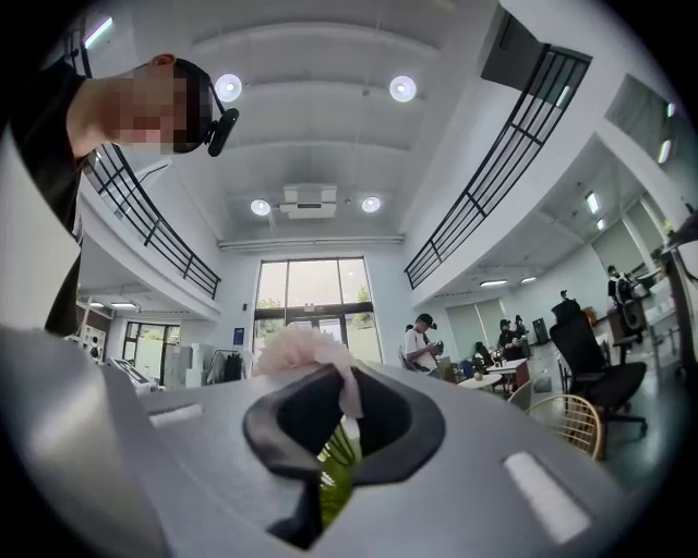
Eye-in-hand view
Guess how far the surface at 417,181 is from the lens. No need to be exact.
The surface at 417,181 sits about 4.1 m away.
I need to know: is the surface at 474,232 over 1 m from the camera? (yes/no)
Yes
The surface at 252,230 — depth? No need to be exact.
5.2 m.
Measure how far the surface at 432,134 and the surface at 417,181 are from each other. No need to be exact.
Estimated: 1.3 m.
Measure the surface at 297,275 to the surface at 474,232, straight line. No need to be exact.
My estimate is 4.8 m.
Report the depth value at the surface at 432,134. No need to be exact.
Roughly 3.1 m.
